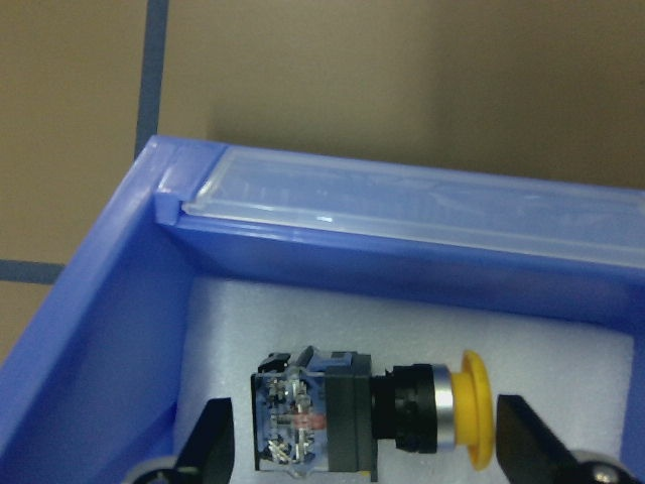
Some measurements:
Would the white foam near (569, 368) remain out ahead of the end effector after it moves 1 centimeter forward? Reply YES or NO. YES
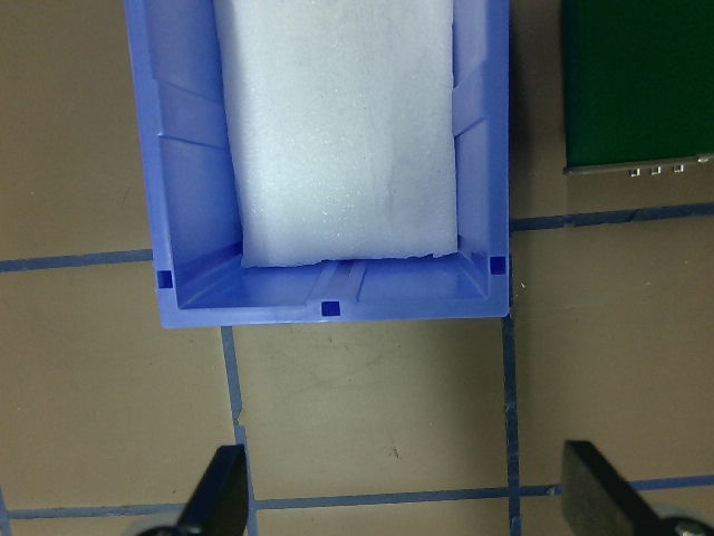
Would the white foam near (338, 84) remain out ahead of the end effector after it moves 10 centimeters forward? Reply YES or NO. YES
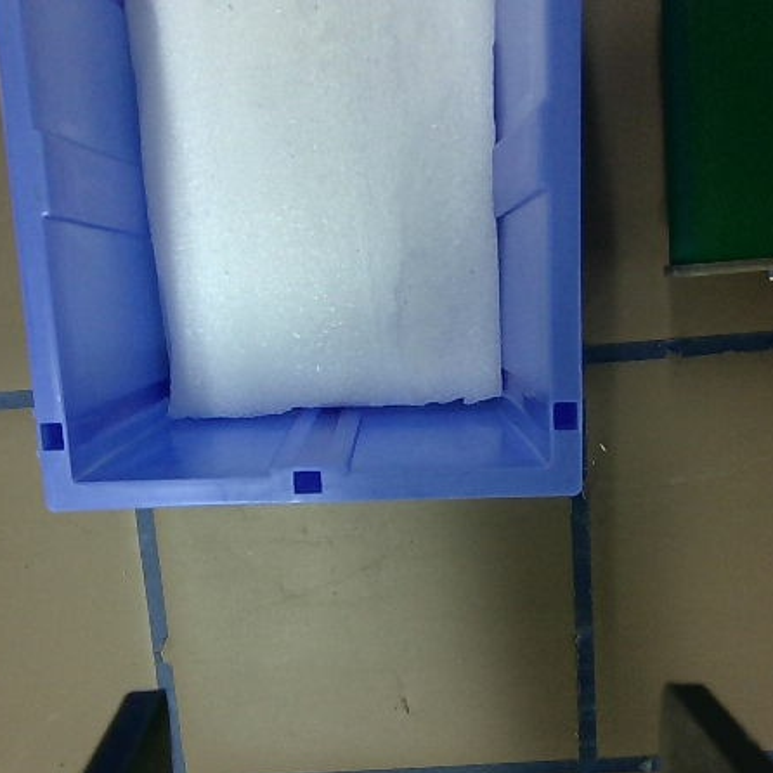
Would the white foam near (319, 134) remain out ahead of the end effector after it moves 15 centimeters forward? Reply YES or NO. YES
